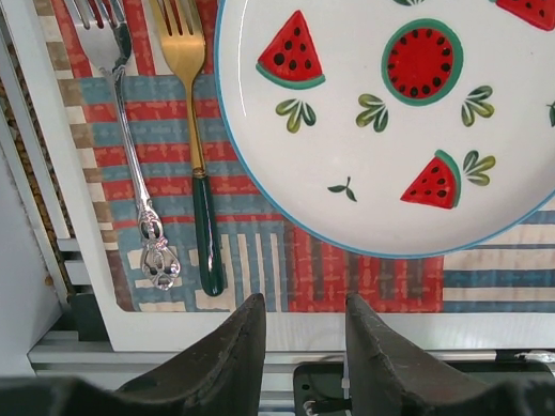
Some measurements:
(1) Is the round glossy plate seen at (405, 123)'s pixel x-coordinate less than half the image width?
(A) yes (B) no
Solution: B
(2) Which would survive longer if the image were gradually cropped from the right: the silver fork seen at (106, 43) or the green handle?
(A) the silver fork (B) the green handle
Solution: A
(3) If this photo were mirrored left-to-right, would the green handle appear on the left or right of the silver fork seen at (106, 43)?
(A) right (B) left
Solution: B
